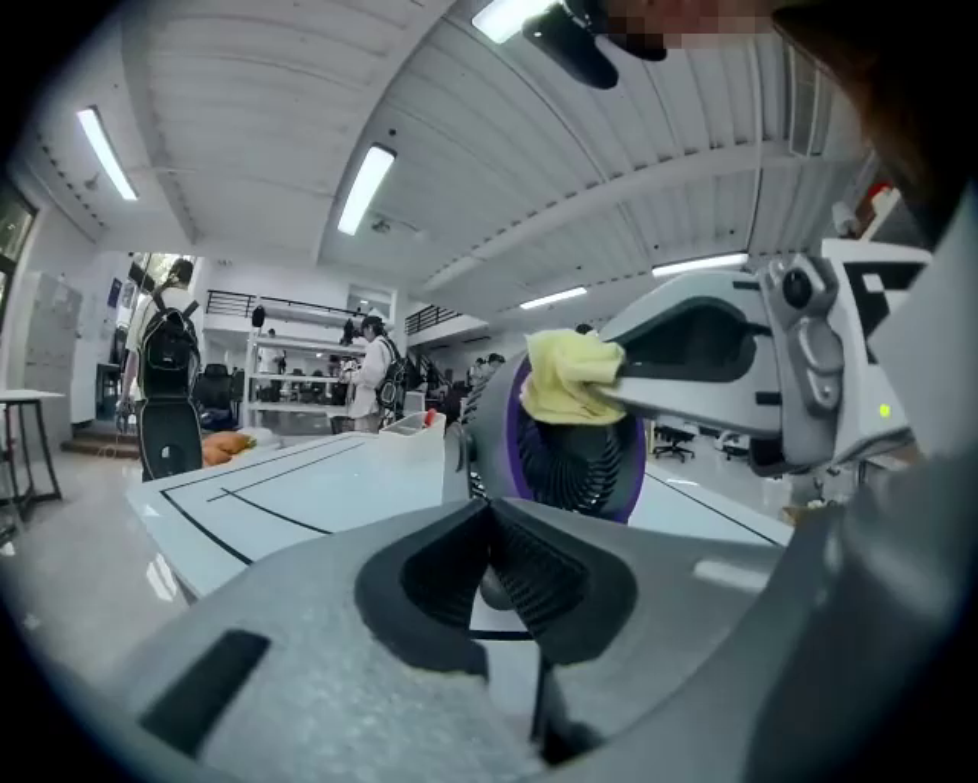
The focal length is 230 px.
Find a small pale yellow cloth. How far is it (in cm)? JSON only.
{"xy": [569, 360], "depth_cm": 12.8}
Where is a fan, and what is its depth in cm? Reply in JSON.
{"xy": [514, 447], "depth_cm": 12.2}
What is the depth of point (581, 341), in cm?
12.6
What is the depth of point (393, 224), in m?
2.338
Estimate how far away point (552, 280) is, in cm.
376.1
